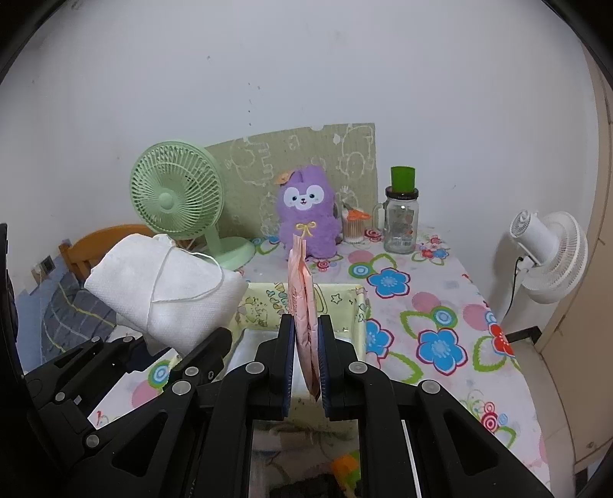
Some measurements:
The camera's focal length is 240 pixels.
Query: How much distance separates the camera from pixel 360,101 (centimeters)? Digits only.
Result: 45.0
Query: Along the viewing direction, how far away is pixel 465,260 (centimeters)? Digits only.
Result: 63.9
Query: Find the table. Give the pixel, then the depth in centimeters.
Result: 452,291, 36.6 centimeters
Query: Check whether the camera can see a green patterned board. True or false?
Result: true
